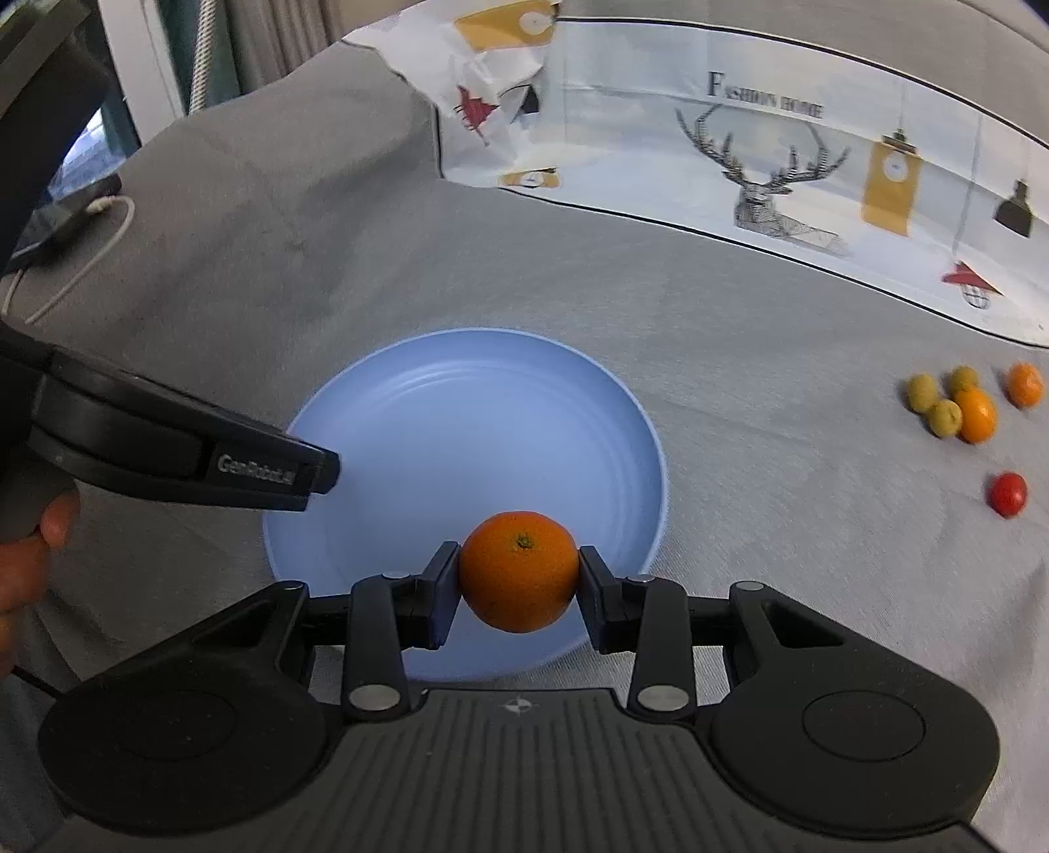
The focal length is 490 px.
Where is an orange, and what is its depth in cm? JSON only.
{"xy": [518, 563], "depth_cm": 12.1}
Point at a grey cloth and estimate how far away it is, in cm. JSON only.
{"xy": [300, 235], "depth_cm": 29.3}
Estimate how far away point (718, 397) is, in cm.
27.4
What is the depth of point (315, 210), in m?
0.298
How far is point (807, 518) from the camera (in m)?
0.222
